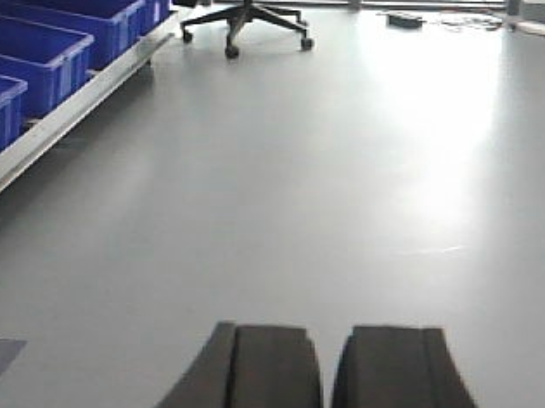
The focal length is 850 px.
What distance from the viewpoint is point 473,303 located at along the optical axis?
1.85m

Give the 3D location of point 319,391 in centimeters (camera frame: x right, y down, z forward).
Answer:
(0.6, 2.6, 11.8)

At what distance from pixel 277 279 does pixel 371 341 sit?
1849mm

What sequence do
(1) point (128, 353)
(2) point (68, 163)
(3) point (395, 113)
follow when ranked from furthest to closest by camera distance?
(3) point (395, 113) > (2) point (68, 163) > (1) point (128, 353)

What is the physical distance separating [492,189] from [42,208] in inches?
48.66

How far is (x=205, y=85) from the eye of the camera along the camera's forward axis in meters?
3.28

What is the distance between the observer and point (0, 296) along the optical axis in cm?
191.9

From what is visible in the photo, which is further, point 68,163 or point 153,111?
point 153,111

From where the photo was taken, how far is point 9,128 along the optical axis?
2.12 m

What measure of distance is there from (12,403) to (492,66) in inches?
98.56

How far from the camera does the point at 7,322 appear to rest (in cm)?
182.2

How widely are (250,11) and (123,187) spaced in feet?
5.48

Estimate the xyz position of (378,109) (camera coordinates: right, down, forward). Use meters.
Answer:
(0.374, -0.334, 3.007)

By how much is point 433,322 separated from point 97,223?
0.93 meters

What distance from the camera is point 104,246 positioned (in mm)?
2124

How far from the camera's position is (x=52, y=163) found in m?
2.61

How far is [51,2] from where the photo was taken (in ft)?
10.02

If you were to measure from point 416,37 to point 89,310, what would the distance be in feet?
8.28

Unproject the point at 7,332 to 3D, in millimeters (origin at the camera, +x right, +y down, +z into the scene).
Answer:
(-542, 264, 1788)

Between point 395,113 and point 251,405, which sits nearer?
point 251,405

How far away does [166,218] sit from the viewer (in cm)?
224.9

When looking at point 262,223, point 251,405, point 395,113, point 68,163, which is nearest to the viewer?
point 251,405

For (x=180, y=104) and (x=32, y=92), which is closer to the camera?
(x=32, y=92)
